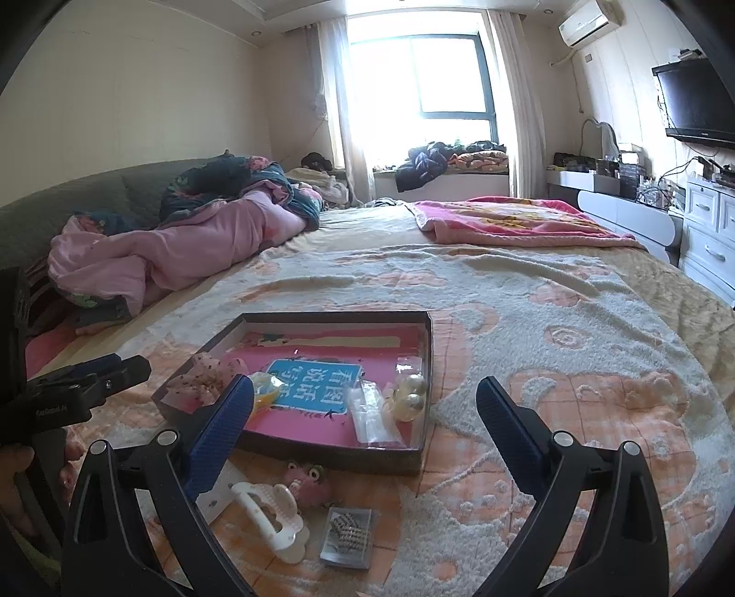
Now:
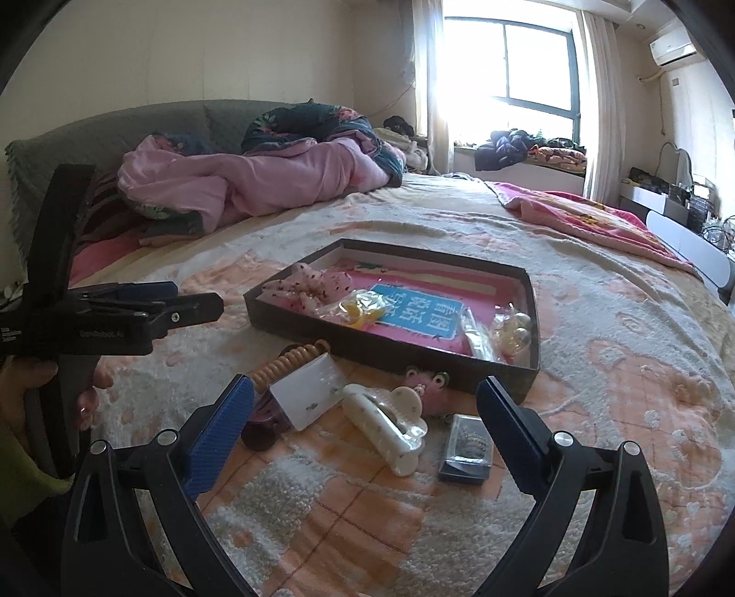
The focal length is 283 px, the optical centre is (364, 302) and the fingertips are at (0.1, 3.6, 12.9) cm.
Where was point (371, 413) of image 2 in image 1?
[252, 512]
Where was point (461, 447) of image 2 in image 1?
[336, 541]
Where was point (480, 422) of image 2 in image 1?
[355, 513]
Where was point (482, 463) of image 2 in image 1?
[357, 556]
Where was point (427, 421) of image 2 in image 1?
[305, 515]
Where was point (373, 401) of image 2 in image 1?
[256, 499]
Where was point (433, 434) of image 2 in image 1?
[316, 524]
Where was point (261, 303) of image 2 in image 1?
[165, 405]
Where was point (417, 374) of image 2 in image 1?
[296, 468]
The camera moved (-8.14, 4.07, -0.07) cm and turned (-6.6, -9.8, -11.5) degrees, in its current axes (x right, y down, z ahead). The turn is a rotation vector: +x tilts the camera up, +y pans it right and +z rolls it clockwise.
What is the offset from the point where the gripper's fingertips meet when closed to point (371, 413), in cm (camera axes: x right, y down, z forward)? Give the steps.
In image 1: (252, 512)
Lens distortion: too large to triangulate
Depth ≈ 17.3 cm
Right of the camera ≈ 0.5 cm
Down from the camera ≈ 7.2 cm
From the fingertips = (right, down, depth) − fingertips = (0.5, 7.2, 17.3) − (0.1, 3.6, 12.9) = (0.4, 3.6, 4.4) cm
Would the fingertips close on that exact spot? no
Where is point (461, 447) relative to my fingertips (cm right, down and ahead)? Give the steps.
In image 1: (336, 541)
Lens distortion: too large to triangulate
Depth ≈ 14.8 cm
Right of the camera ≈ 5.9 cm
Down from the camera ≈ 8.9 cm
From the fingertips = (right, down, depth) − fingertips = (5.9, 8.9, 14.8) − (0.1, 3.6, 12.9) = (5.8, 5.3, 1.9) cm
Would the fingertips close on that exact spot? no
